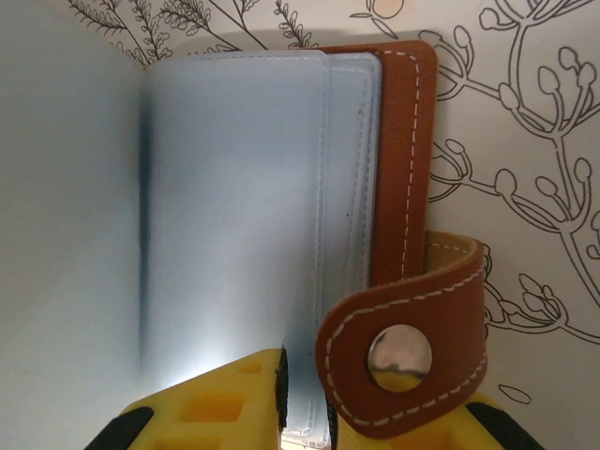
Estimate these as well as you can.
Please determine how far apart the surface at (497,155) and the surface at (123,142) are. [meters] around 0.089 meters
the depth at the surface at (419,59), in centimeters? around 7.5 centimeters
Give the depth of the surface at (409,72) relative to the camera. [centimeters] around 7.6 centimeters
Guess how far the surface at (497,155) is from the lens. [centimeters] around 7.7 centimeters
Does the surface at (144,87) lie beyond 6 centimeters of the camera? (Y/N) Y
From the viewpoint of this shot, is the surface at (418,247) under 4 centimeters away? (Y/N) N
